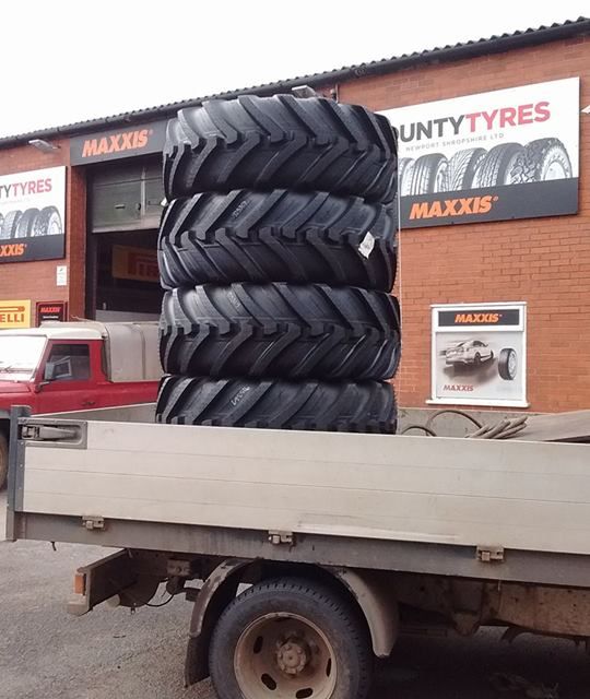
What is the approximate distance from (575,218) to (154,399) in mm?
6310

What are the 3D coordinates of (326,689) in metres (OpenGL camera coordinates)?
(0.15, -1.59, -3.62)

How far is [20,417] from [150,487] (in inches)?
32.4

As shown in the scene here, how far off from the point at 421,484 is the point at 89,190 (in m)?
13.5

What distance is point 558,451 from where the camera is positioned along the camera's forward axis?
314 centimetres

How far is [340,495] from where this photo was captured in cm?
338

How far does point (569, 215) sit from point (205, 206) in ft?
22.5

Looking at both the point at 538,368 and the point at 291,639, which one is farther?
the point at 538,368

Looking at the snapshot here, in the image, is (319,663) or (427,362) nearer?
(319,663)

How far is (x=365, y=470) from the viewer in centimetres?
335

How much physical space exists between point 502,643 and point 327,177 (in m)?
3.03

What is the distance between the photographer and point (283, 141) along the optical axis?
4195 millimetres

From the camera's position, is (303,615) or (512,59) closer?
(303,615)

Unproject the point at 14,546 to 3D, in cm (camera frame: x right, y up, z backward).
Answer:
(-266, -187, -732)

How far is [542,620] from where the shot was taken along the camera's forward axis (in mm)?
3533

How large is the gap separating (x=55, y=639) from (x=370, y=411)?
101 inches

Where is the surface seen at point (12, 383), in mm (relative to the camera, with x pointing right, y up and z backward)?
(-3709, -452, -10148)

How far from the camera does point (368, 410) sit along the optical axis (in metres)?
4.29

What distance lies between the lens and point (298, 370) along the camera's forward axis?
4137mm

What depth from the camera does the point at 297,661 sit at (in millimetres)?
3693

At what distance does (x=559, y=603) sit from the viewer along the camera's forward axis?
350 cm
